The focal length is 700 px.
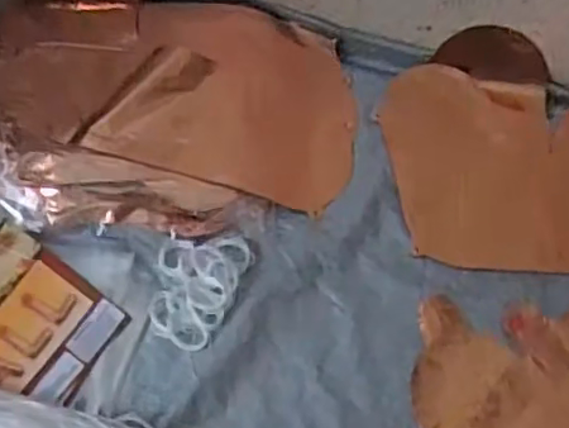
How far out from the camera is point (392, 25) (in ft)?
2.520

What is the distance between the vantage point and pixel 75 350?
0.669 meters

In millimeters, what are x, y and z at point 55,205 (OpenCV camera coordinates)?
(-235, -8, 711)

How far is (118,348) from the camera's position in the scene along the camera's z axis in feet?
2.217

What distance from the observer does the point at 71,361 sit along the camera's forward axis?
2.183ft

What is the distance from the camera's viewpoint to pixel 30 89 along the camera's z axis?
70.6 cm

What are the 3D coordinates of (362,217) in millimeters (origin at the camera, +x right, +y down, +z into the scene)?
(79, 3, 720)

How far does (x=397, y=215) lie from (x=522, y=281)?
137mm

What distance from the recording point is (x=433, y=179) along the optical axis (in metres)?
0.735

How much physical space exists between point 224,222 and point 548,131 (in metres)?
0.355

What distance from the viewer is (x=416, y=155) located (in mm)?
746

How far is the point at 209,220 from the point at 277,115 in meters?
0.132

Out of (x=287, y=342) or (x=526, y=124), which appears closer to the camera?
(x=287, y=342)

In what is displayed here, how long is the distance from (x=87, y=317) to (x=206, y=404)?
0.475 ft

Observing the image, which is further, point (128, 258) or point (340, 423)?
point (128, 258)

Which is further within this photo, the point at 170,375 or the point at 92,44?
the point at 92,44

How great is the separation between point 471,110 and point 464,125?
20mm

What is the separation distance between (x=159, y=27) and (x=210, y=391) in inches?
15.41

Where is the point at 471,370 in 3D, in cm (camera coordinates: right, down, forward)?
(17.3, 14.5, 65.6)

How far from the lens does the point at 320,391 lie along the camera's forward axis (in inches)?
25.87

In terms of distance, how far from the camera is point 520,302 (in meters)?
0.690
